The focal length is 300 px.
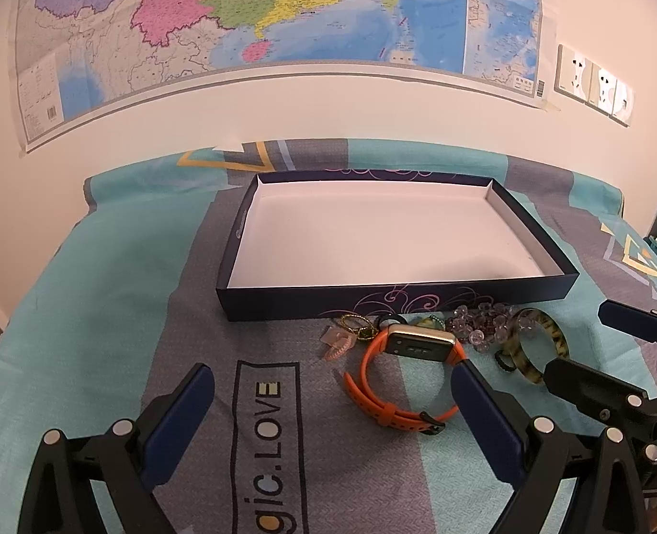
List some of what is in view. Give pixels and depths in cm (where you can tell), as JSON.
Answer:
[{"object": "map", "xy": [281, 24]}, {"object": "tortoiseshell bangle", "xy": [555, 338]}, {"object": "orange-strapped watch", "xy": [377, 395]}, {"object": "shallow dark-blue box", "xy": [377, 301], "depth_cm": 19.2}]

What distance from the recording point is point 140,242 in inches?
10.96

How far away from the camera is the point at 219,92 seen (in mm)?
327

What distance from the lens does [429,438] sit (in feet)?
0.444

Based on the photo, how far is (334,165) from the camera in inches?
15.13

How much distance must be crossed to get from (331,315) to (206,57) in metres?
0.364

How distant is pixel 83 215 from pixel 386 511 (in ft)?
1.923

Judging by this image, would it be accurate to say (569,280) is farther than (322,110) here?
No

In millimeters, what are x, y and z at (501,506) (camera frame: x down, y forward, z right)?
(127, 97, 93)

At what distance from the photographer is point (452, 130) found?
37.1 cm

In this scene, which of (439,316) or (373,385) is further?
(439,316)

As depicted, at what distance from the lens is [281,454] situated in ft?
0.427

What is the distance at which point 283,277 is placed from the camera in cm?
22.8

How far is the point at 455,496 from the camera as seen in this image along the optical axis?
0.107 m

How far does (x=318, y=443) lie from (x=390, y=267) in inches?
5.89

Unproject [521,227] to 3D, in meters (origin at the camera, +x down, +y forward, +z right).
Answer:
(-0.047, 0.277, 0.216)

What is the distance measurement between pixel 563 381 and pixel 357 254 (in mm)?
188
